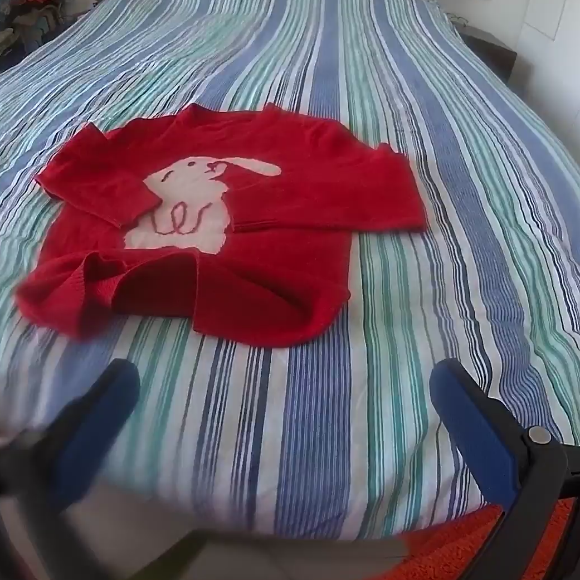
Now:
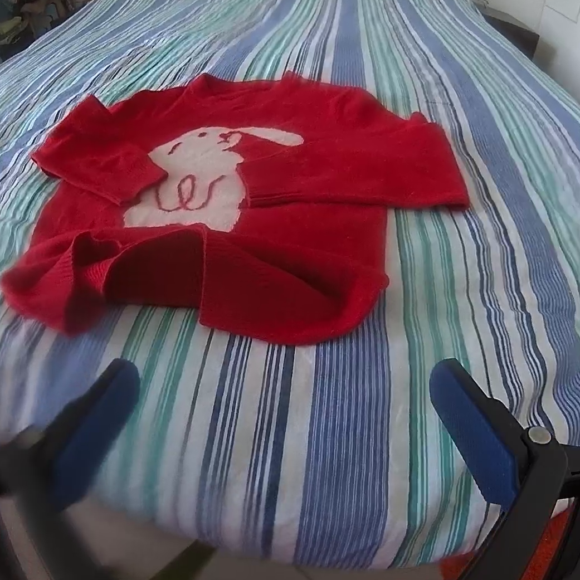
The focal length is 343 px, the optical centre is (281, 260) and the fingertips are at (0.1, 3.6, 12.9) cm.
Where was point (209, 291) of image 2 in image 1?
[201, 304]
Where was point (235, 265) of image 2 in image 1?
[223, 283]
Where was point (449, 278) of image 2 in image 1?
[404, 292]
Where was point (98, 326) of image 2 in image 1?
[105, 333]
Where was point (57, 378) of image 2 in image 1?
[69, 378]
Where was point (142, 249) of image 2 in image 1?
[145, 269]
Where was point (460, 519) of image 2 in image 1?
[415, 495]
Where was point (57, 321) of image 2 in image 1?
[68, 329]
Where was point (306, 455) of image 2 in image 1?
[282, 437]
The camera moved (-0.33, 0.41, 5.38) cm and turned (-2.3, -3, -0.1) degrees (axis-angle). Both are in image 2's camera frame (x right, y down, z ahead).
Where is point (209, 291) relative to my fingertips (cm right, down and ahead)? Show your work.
Match in image 1: (201, 304)
Lens distortion: too large to triangulate
Depth by eye ~ 23.8 cm
Right of the camera = (x - centre x) * depth / focal length = (209 - 281) * 23.8 / 343 = -5.0 cm
Down from the camera = (y - centre y) * depth / focal length = (291 - 260) * 23.8 / 343 = 2.2 cm
From the fingertips = (right, down, depth) - fingertips = (-5.0, 2.2, 23.8) - (0.1, 3.6, 12.9) = (-5.1, -1.4, 10.9) cm
If I closed now, would that point be between the fingertips? no
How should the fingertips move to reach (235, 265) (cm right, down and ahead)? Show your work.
Match in image 1: (223, 283)
Lens distortion: small
Corrected for the turn = (223, 283) rotated by (2.3, 3, 0.1) degrees = (241, 269)
Disparity in x = 241 - 235 = 6 px, too small to triangulate
Depth by eye ~ 23.6 cm
Right of the camera = (x - centre x) * depth / focal length = (235 - 281) * 23.6 / 343 = -3.2 cm
Down from the camera = (y - centre y) * depth / focal length = (265 - 260) * 23.6 / 343 = 0.3 cm
From the fingertips = (right, down, depth) - fingertips = (-3.2, 0.3, 23.6) - (0.1, 3.6, 12.9) = (-3.3, -3.3, 10.7) cm
If I closed now, would that point be between the fingertips? no
